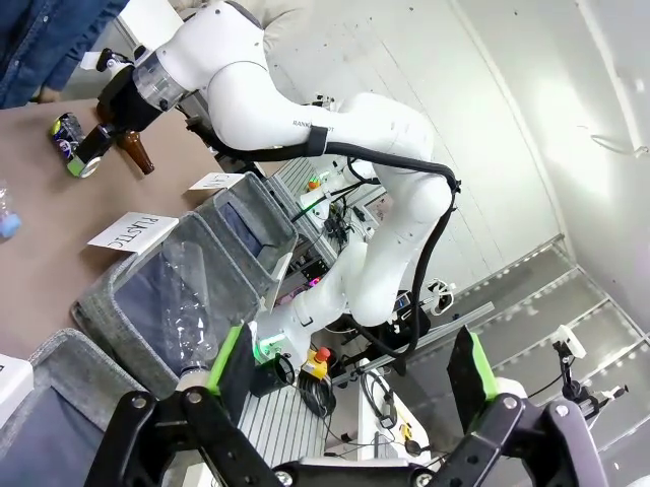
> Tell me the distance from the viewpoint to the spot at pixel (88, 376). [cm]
34.9
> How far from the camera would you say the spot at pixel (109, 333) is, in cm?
39.5
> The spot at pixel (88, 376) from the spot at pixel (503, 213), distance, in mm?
3576
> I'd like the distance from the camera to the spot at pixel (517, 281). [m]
3.425
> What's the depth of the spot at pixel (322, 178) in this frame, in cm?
233.3
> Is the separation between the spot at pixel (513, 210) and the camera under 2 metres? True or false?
False
